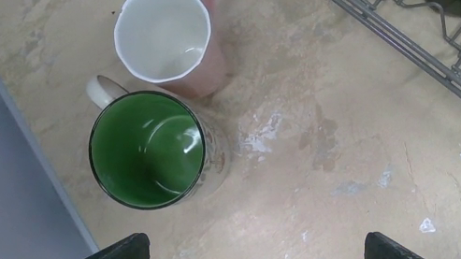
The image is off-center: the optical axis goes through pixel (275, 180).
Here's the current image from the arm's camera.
Q1. Please provide the camera-relative position of the mug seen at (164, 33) as an (x, y, z) triple in millimetres, using the convention x right, y down, z forward.
A1. (-110, -145, 356)

Q2. What move, in millimetres along the camera axes (x right, y down, z forward), would bring the gripper's fingertips exactly to the handle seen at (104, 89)?
A2. (-147, -108, 179)

